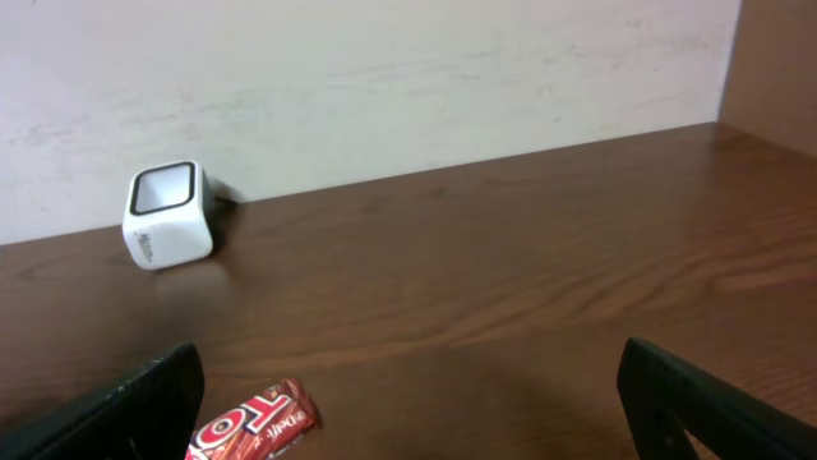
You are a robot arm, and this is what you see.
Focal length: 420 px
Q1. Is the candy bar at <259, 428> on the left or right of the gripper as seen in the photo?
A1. left

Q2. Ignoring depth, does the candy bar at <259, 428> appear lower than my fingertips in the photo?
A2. yes

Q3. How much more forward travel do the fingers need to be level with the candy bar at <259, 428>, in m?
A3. 0.106

